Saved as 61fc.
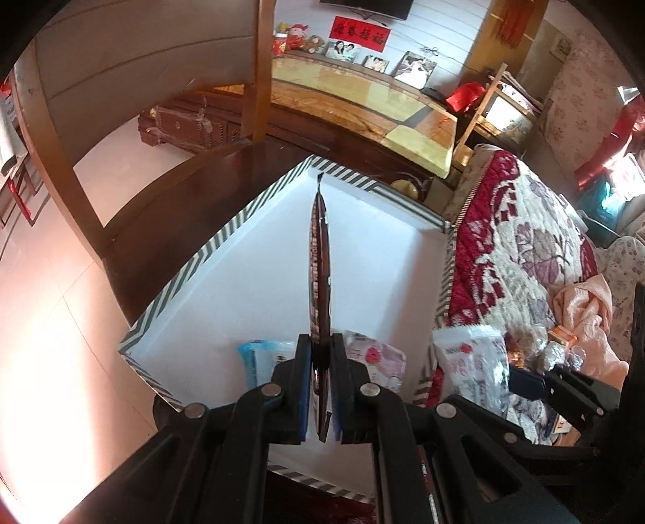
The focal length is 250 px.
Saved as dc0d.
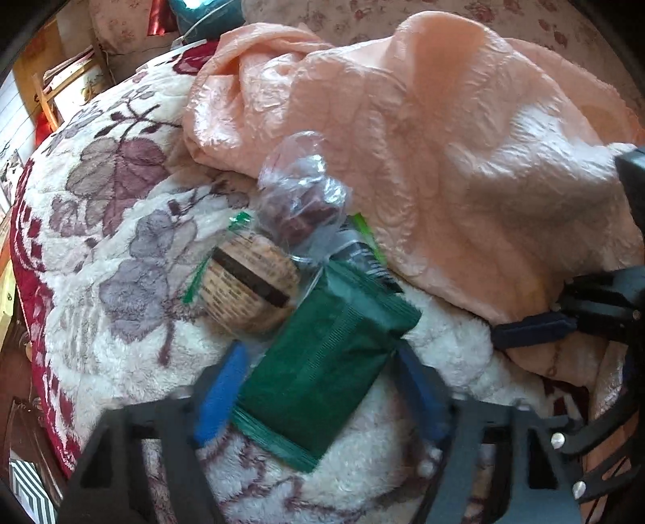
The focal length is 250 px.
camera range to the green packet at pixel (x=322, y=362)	0.103 meters
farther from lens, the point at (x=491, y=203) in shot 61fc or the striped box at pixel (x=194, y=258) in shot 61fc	The point at (x=491, y=203) in shot 61fc
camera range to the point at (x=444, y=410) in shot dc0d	0.069 meters
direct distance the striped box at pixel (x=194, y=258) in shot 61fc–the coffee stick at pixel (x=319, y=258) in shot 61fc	0.140 meters
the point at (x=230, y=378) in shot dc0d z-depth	0.089 meters
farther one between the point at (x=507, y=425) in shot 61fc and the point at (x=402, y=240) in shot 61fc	The point at (x=402, y=240) in shot 61fc
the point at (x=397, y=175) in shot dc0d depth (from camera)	0.139 meters
